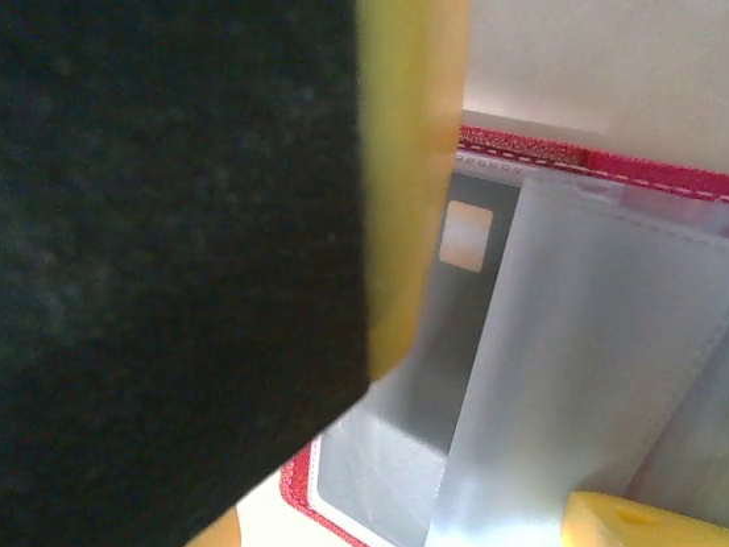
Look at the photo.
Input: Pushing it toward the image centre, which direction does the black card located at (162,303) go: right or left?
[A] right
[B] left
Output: [A] right
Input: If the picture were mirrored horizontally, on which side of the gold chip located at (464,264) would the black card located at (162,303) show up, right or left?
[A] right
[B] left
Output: [A] right
